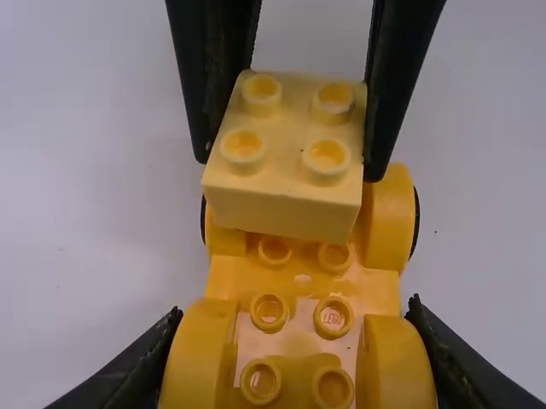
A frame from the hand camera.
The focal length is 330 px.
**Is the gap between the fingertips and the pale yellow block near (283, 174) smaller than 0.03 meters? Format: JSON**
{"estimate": false}

